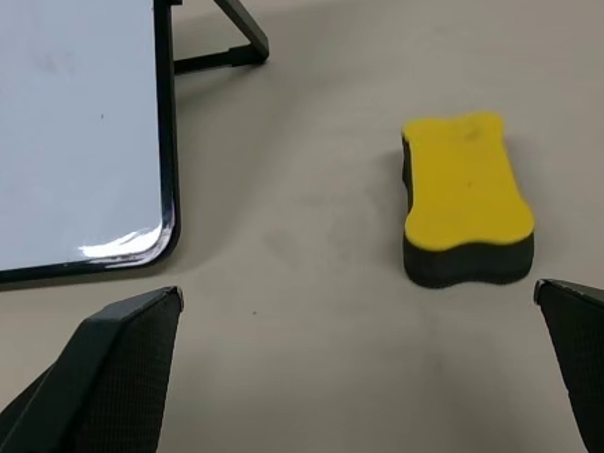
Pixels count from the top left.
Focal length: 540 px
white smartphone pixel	Not visible
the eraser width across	3.3 centimetres
